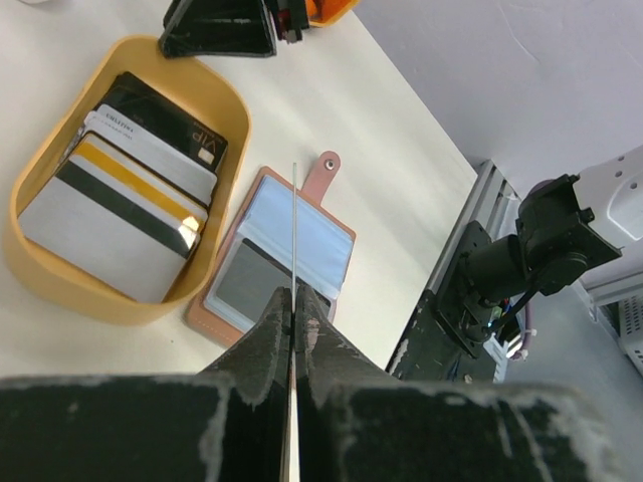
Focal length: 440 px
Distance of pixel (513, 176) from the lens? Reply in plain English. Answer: Estimated at 73.8 centimetres.
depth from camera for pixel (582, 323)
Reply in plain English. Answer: Estimated at 68.1 centimetres.
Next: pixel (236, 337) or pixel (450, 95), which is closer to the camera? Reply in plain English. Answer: It's pixel (236, 337).
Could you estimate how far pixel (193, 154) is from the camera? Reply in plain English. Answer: 29.2 centimetres.
